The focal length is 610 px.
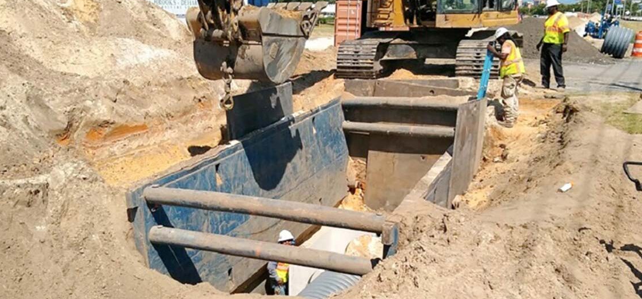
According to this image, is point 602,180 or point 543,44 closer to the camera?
point 602,180

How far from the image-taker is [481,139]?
8.69 m

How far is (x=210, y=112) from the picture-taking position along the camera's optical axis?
30.7 ft

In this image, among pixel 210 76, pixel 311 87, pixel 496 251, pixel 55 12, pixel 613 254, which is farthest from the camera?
pixel 311 87

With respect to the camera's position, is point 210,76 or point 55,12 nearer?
point 210,76

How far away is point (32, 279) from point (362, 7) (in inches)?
390

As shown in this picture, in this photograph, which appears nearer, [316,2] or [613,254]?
[613,254]

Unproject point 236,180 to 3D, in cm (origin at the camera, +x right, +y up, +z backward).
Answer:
(-91, -34, -657)

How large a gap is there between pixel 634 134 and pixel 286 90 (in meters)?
4.55

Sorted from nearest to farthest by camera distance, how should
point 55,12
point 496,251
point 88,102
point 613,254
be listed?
1. point 496,251
2. point 613,254
3. point 88,102
4. point 55,12

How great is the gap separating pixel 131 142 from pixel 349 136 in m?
3.30

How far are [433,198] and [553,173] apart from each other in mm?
1512

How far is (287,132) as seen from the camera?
25.1ft

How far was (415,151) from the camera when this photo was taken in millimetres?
9076

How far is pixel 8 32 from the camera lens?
7.86 m

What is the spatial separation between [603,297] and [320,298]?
231 centimetres

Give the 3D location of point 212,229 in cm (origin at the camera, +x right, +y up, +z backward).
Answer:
(-111, -83, -625)

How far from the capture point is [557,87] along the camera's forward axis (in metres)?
11.7

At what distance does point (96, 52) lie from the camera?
8.66 m

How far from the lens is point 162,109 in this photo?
8543 millimetres

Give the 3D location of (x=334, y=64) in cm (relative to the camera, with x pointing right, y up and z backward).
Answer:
(31, 192, -1373)

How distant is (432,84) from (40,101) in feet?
19.5

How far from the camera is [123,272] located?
4605 millimetres
